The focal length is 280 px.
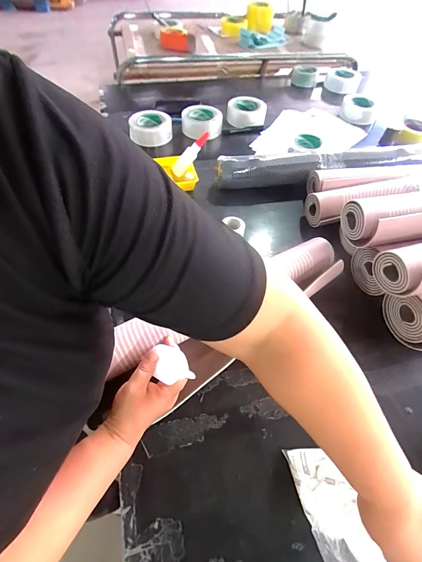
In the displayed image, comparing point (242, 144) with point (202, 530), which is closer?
point (202, 530)

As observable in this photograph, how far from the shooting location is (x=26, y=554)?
0.272 meters

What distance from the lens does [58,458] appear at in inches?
10.00

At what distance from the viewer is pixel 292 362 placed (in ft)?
0.809

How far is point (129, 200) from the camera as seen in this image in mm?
158

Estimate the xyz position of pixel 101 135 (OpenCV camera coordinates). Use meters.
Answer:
(-0.059, -0.079, 0.154)

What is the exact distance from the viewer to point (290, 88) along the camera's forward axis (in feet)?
3.886

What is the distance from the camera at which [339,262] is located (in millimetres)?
515

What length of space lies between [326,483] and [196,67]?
4.176 feet

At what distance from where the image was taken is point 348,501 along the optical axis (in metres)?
0.367

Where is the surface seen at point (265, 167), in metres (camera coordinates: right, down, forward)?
(0.137, -0.288, 0.719)

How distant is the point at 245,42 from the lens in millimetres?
1317

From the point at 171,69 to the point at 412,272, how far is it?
3.898 ft

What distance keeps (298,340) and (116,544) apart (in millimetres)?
1281

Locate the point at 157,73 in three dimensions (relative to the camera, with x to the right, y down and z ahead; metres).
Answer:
(-0.221, -0.856, 1.173)

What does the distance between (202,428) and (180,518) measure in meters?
0.109

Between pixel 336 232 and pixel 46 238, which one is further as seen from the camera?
pixel 336 232

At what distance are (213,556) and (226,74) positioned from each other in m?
1.523

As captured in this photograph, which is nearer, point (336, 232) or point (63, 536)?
point (63, 536)

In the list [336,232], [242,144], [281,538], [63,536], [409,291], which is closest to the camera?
[63,536]

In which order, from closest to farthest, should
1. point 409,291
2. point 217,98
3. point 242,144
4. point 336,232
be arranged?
point 409,291 → point 336,232 → point 242,144 → point 217,98

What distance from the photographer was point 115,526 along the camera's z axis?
1.053 meters

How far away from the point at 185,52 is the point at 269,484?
5.137 ft
